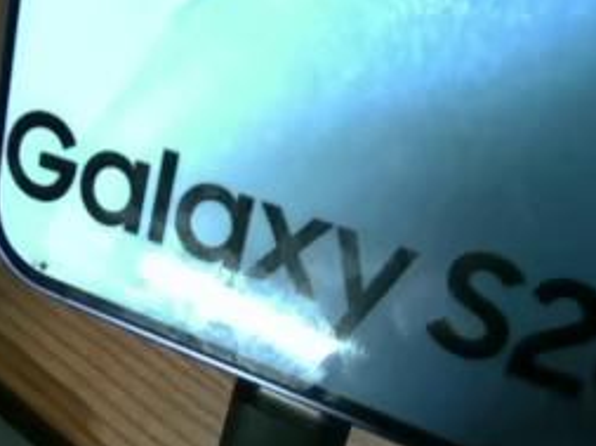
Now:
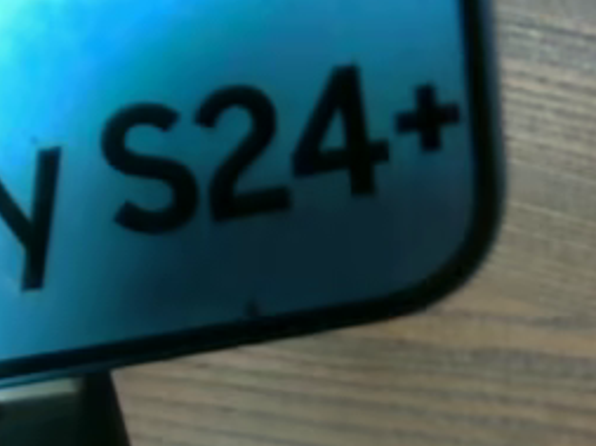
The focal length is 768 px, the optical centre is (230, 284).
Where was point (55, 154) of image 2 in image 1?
moved
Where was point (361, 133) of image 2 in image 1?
moved
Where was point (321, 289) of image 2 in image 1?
moved
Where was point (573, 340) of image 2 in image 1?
out of view
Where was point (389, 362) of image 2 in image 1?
out of view
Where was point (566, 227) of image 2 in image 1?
out of view
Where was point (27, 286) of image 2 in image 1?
moved
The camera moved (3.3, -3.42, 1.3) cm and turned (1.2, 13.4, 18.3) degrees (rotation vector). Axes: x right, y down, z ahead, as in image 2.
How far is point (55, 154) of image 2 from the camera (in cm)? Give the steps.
Match in image 1: it moved, so can't triangulate
Estimated depth ≈ 5.0 cm
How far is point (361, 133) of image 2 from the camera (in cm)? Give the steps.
Match in image 1: it moved, so can't triangulate
Estimated depth ≈ 4.9 cm
